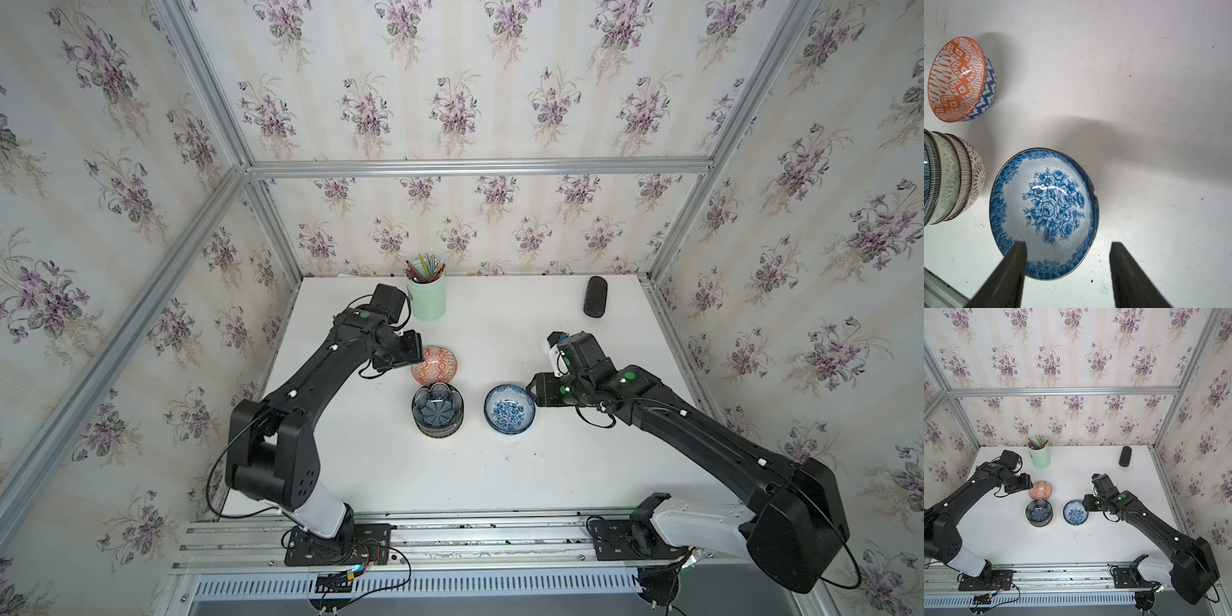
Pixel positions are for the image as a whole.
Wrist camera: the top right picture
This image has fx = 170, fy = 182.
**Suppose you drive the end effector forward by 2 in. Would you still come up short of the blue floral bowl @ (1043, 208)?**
Yes

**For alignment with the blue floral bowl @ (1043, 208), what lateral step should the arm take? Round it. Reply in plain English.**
The horizontal offset in the image from the tool tip to the blue floral bowl @ (1043, 208) is 3 cm to the left.

